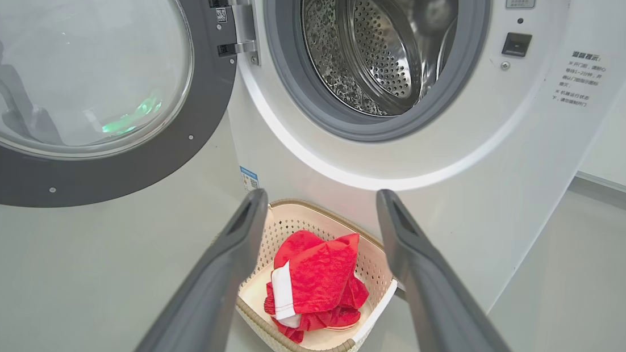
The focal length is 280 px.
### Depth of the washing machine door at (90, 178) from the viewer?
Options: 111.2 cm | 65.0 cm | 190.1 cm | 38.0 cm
38.0 cm

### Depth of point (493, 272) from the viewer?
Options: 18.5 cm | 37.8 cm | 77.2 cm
37.8 cm

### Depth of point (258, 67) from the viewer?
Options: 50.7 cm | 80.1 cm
50.7 cm

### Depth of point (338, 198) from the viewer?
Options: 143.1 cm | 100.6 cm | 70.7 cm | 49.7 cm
49.7 cm

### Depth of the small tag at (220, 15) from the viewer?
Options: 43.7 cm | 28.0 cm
43.7 cm

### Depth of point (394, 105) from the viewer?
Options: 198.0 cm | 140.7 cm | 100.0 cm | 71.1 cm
71.1 cm

